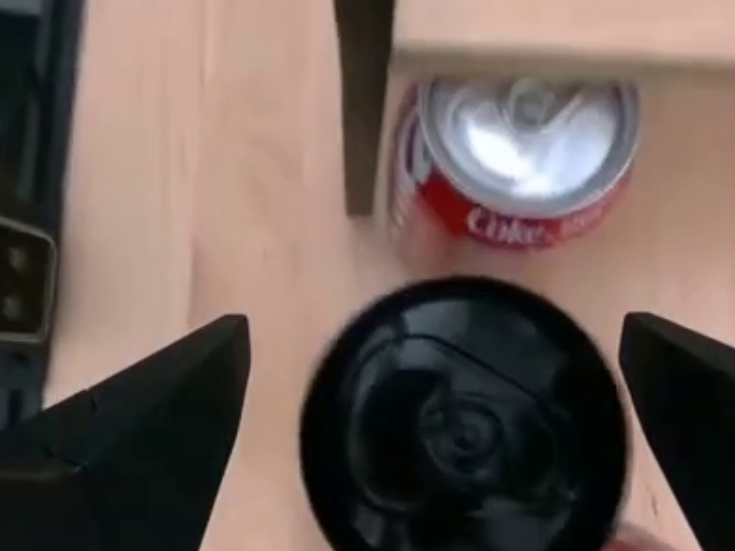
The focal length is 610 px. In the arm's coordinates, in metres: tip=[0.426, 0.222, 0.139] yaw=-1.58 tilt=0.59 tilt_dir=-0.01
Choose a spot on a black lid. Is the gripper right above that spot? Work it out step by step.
Black lid: at (462, 433)
Where the gripper would land: (442, 333)
Offset right in the picture ≈ 0.003 m
Offset up in the picture ≈ -0.016 m
Picture right, in the arm's axes = (cos(yaw), sin(yaw)) = (cos(-1.58), sin(-1.58)) = (-0.009, -1.000)
Picture up, in the arm's axes = (-sin(yaw), cos(yaw)) = (1.000, -0.009)
Move = offset right × picture right + offset up × picture up = 0.003 × (-0.009, -1.000) + (-0.016) × (1.000, -0.009) = (-0.016, -0.003) m
Target = tip + move = (0.426, 0.222) + (-0.016, -0.003) = (0.410, 0.219) m
Length of the move = √((-0.016)² + (-0.003)²) = 0.016 m
Lined up (within 0.02 m)? 0.016 < 0.02, so yes
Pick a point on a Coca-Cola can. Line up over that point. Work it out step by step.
Coca-Cola can: at (517, 148)
Where the gripper would land: (442, 333)
Offset right in the picture ≈ 0.022 m
Offset up in the picture ≈ 0.045 m
Picture right, in the arm's axes = (cos(yaw), sin(yaw)) = (cos(-1.58), sin(-1.58)) = (-0.009, -1.000)
Picture up, in the arm's axes = (-sin(yaw), cos(yaw)) = (1.000, -0.009)
Move = offset right × picture right + offset up × picture up = 0.022 × (-0.009, -1.000) + 0.045 × (1.000, -0.009) = (0.045, -0.022) m
Target = tip + move = (0.426, 0.222) + (0.045, -0.022) = (0.471, 0.200) m
Length of the move = √(0.045² + (-0.022)²) = 0.050 m
Lined up to begin with (within 0.02 m)? 0.050 ≥ 0.02, so no
